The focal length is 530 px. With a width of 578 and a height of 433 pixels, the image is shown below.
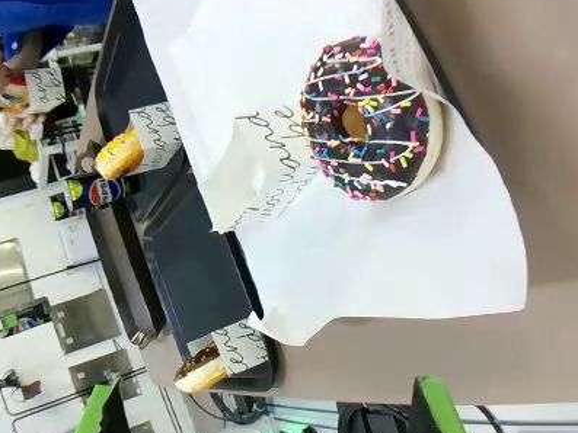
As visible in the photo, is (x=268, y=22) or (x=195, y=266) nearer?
(x=268, y=22)

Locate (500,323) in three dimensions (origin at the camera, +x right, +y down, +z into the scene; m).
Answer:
(0.125, 0.062, 0.290)

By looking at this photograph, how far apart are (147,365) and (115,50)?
70.4cm

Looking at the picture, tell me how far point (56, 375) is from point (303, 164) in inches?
129.83

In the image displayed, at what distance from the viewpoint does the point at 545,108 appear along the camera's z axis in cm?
23.5

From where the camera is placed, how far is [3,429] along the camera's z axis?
2.83m

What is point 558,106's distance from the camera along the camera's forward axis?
22.8 centimetres

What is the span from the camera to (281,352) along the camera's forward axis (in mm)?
542

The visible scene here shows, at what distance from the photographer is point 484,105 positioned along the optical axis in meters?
0.27

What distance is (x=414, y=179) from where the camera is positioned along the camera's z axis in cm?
27.3

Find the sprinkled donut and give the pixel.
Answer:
[369,119]

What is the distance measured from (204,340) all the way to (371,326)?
15.97 inches

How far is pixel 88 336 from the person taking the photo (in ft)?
10.61

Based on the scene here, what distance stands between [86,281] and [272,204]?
3.26 metres

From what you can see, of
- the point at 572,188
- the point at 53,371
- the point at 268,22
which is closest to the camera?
the point at 572,188

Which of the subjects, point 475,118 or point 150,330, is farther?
point 150,330

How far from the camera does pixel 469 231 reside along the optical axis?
258mm

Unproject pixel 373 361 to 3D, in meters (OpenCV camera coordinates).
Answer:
(0.068, 0.115, 0.407)
